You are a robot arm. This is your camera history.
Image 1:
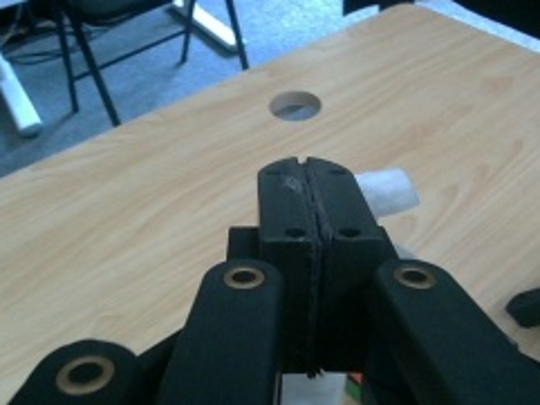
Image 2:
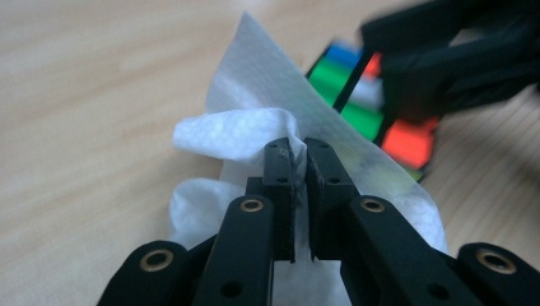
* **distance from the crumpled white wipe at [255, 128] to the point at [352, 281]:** 0.06m
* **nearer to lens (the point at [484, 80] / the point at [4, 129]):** The point at [484, 80]
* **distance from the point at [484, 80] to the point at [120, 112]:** 0.17m
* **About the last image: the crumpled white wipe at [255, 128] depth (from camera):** 0.10m
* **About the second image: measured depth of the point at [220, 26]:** 0.23m
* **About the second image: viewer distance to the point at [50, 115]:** 0.16m
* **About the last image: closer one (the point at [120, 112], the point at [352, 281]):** The point at [352, 281]
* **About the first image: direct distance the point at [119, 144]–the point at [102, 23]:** 0.77m
